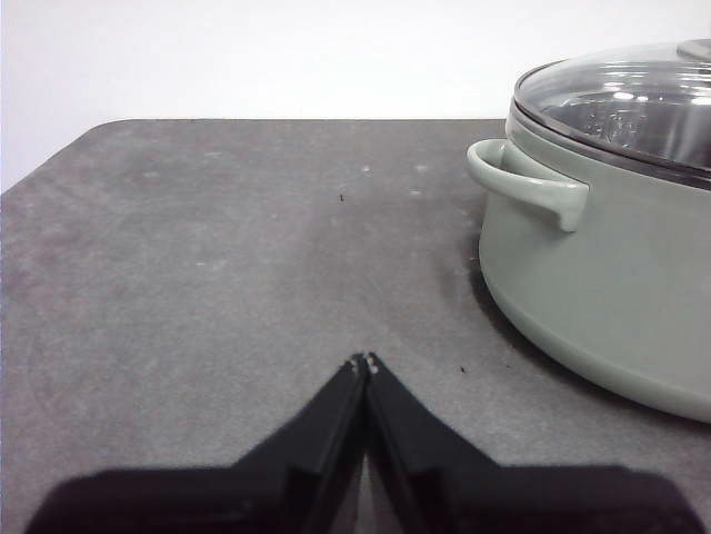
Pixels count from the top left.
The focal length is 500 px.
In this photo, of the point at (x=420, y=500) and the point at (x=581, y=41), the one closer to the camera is the point at (x=420, y=500).
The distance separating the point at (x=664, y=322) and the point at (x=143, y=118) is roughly 73 cm.
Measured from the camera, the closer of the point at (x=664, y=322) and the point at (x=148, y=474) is the point at (x=148, y=474).
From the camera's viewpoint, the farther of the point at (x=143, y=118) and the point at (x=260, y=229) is the point at (x=143, y=118).
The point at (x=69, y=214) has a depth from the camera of 47 cm.
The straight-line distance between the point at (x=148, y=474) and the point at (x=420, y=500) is 3 cm.
